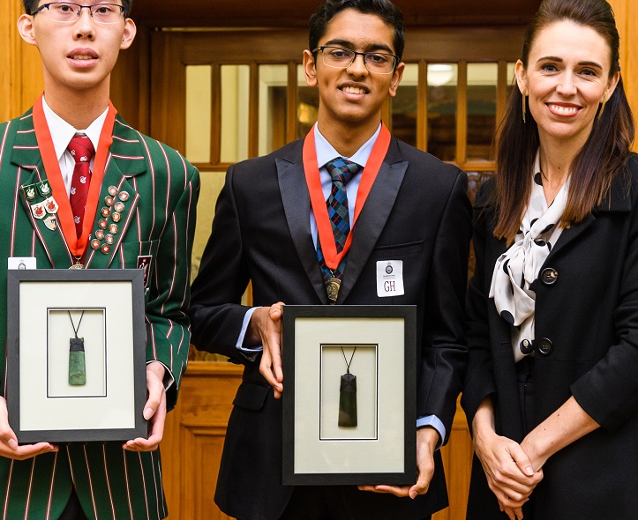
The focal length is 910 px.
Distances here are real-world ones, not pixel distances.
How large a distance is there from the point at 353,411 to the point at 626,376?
1.77ft

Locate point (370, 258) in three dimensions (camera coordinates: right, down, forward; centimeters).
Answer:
(11, 0, 203)

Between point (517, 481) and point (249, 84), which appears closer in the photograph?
point (517, 481)

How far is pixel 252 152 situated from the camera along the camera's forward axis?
12.0 ft

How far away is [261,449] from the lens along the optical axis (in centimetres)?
208

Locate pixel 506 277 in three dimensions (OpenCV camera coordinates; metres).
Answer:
(0.40, 0.04, 1.97)

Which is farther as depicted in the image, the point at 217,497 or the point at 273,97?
the point at 273,97

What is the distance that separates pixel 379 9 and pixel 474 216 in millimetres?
530

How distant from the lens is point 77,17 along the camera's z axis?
1.93 m

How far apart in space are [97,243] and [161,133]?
1938 mm

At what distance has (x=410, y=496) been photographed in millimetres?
1865

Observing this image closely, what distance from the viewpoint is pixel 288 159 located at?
7.08ft

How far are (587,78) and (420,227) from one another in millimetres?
477

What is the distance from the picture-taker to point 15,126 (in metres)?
1.89

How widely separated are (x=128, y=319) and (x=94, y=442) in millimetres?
278

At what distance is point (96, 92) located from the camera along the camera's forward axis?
1.94 metres

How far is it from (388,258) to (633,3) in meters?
1.64

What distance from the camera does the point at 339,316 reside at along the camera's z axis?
184cm

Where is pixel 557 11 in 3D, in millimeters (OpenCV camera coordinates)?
(501, -525, 1938)

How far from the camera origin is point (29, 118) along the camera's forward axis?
1911 millimetres

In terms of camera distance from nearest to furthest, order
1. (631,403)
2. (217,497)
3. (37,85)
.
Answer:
(631,403) → (217,497) → (37,85)

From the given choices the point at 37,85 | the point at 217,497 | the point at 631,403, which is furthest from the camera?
the point at 37,85

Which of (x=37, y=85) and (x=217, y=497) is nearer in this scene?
(x=217, y=497)
